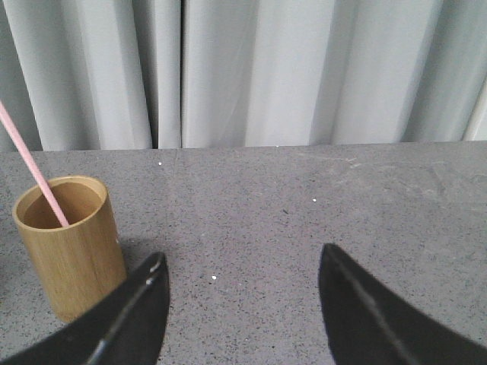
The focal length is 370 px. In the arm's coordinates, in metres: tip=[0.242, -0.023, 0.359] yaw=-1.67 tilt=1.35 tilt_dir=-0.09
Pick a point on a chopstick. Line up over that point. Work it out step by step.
Chopstick: pixel (33, 171)
Going straight down, the gripper lands: below the picture
Error right in the picture ≈ -0.200 m
Error up in the picture ≈ 0.214 m
Picture right, in the arm's axes = (cos(yaw), sin(yaw)) = (cos(-1.67), sin(-1.67)) = (-0.099, -0.995)
Picture up, in the arm's axes = (-sin(yaw), cos(yaw)) = (0.995, -0.099)
Move = error right × picture right + error up × picture up = -0.200 × (-0.099, -0.995) + 0.214 × (0.995, -0.099) = (0.233, 0.178) m
Goal = tip + move = (0.242, -0.023) + (0.233, 0.178) = (0.475, 0.155) m
Length of the move = √(0.233² + 0.178²) = 0.293 m
Lined up already (within 0.02 m)? 0.293 ≥ 0.02, so no
